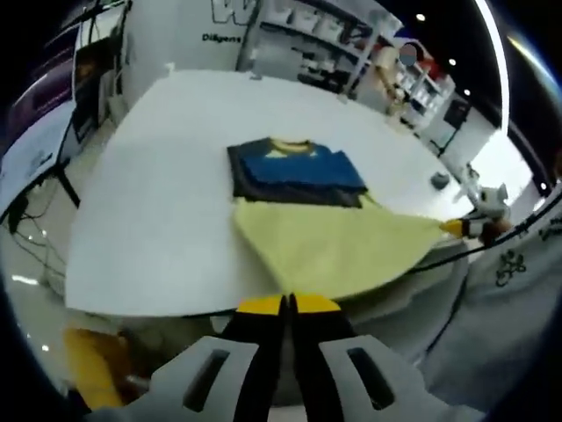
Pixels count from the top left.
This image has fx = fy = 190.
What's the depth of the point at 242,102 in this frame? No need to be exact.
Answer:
Approx. 59 centimetres
